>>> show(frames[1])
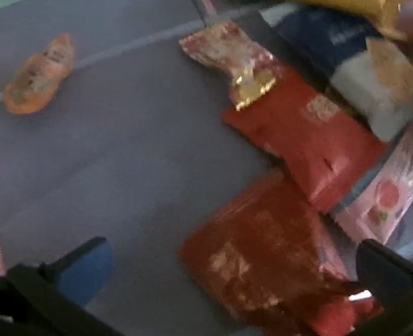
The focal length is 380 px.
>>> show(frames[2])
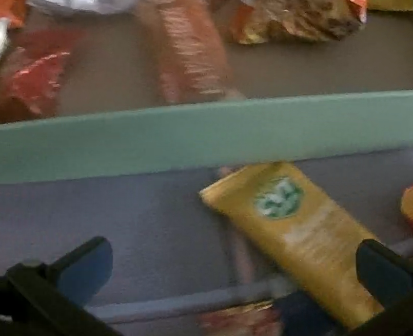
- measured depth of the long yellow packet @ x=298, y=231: 176 mm
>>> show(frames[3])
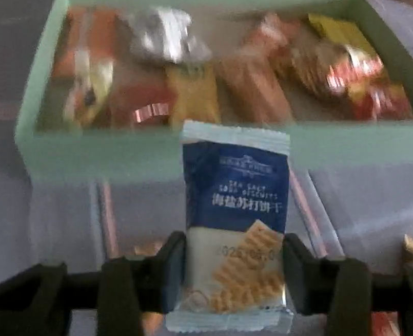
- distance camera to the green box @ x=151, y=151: 274 mm
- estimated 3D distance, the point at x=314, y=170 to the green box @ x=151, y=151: 145 mm
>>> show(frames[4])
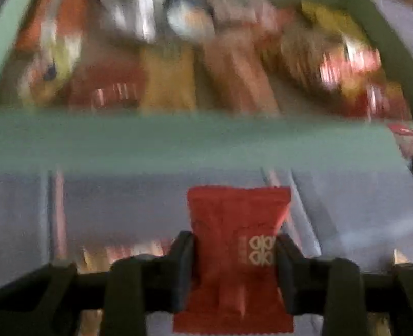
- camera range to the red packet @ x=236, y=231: 151 mm
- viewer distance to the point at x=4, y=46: 272 mm
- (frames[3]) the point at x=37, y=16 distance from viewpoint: 427 mm
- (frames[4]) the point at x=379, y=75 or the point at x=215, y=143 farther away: The point at x=379, y=75
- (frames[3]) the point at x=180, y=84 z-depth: 351 mm
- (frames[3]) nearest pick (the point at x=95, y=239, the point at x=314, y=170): The point at x=95, y=239
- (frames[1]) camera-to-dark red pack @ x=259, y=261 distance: 157 mm
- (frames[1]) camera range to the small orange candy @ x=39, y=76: 185 mm
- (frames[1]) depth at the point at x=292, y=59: 204 mm
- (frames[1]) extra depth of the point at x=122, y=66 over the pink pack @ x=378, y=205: 41 mm
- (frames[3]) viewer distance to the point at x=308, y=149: 300 mm
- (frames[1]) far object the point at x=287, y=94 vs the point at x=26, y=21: The point at x=26, y=21
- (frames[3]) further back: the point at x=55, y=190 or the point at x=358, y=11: The point at x=358, y=11
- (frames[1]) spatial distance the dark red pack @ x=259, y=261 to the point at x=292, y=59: 113 mm
